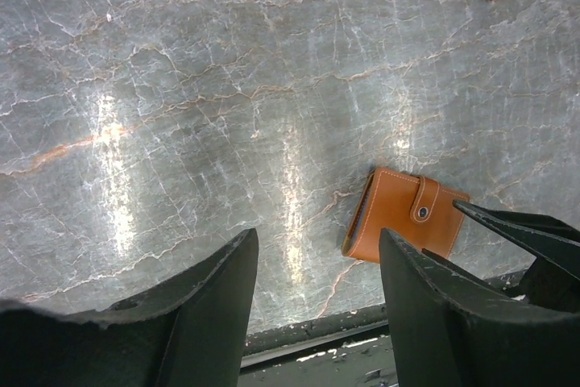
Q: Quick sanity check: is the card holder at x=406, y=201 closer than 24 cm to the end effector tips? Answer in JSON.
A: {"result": true}
